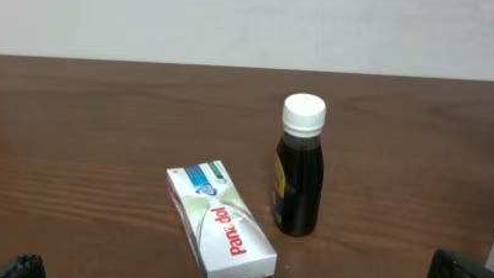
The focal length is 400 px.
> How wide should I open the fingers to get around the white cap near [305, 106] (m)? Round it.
0.03 metres or so.
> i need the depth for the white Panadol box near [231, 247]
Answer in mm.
About 276 millimetres.
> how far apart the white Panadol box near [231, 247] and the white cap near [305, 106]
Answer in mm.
Approximately 109 millimetres.
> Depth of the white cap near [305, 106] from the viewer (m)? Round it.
About 0.28 metres.
